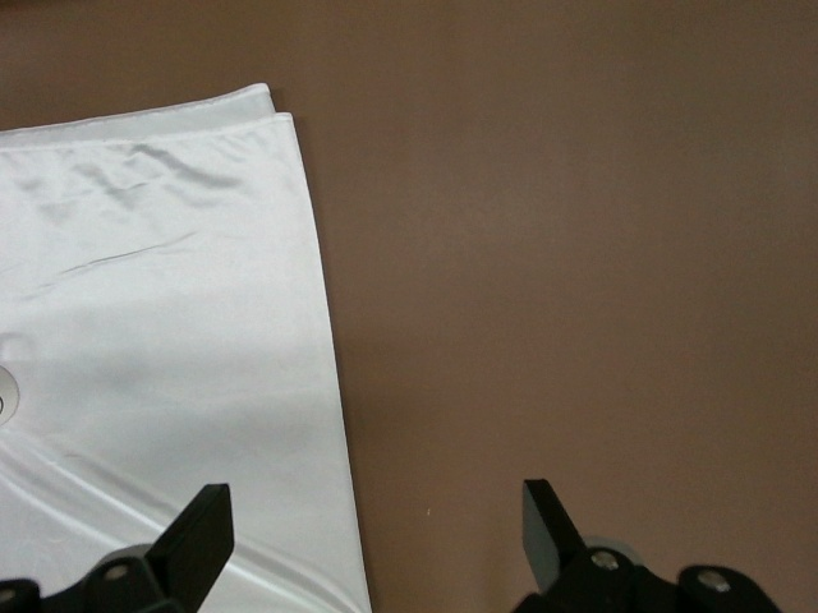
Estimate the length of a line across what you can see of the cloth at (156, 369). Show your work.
Physical span ≈ 40.4 cm
Edge pixels: (19, 388), (331, 345)
Span in pixels = √((331 - 19)² + (388 - 345)²) = 315 px
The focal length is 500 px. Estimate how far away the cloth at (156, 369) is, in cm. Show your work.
Distance = focal length × physical span / span in pixels = 500 × 40.4 / 315 = 64.1 cm
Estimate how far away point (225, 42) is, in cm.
59.8
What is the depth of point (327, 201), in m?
0.61
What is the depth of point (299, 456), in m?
0.64
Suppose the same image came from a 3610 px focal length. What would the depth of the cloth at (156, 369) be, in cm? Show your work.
Distance = focal length × physical span / span in pixels = 3610 × 40.4 / 315 = 463.0 cm
